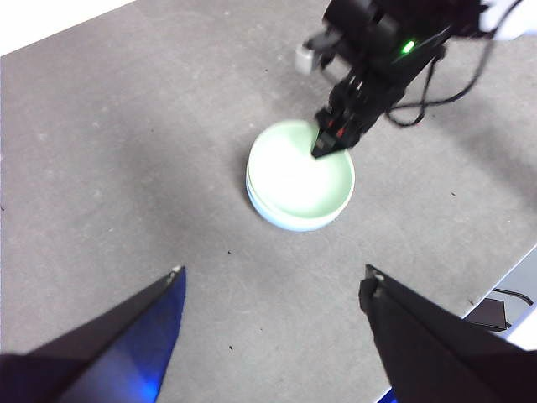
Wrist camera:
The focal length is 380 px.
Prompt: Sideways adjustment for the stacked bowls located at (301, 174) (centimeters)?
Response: right 3.6

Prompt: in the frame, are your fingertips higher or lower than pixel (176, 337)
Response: higher

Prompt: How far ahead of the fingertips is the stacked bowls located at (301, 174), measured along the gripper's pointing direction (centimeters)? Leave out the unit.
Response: 37.4

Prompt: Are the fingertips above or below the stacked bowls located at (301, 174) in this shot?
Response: below

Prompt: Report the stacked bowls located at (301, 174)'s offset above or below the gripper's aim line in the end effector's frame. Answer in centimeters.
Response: down 7.1

